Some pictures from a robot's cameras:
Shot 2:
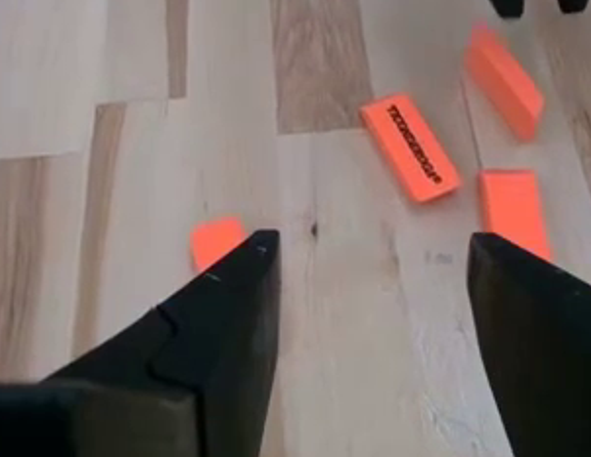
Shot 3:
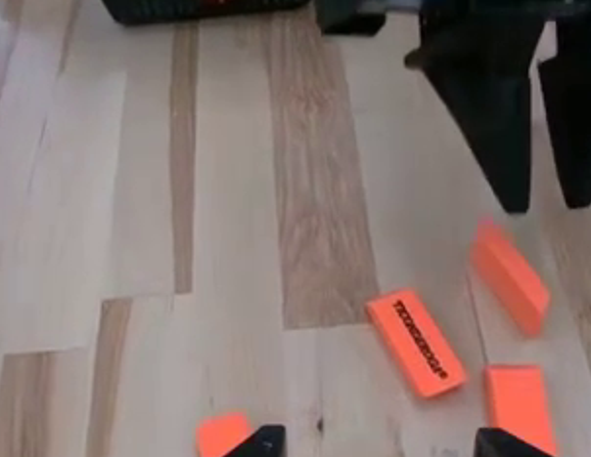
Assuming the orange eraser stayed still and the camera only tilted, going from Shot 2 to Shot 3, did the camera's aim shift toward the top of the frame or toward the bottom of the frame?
toward the top of the frame
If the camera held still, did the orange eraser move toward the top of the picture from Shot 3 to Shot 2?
yes
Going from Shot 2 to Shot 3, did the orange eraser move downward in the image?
yes
